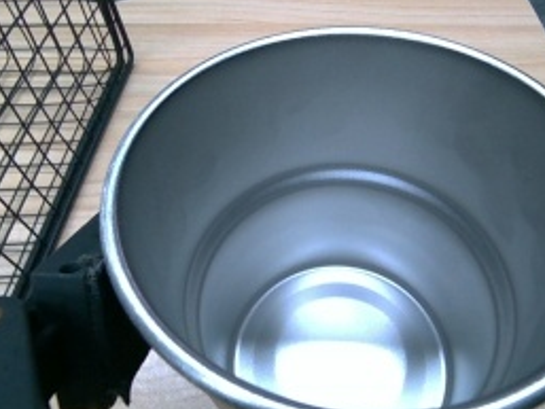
<question>Checking: how far is point (249,15) from my camera right now?</question>
<answer>258 mm</answer>
<question>in the picture how much farther away point (22,45) is than point (71,200)</question>
<answer>71 mm</answer>
<question>Can you see whether point (20,240) or point (289,5) is farther from the camera?</question>
<answer>point (289,5)</answer>
<question>How far from the camera would you say point (124,9) is?</question>
<answer>269 mm</answer>
<question>Quick one: depth of point (463,5)?</question>
<answer>253 mm</answer>
<question>What's the 3D distance point (463,5) to point (124,9)?</question>
<answer>195 mm</answer>
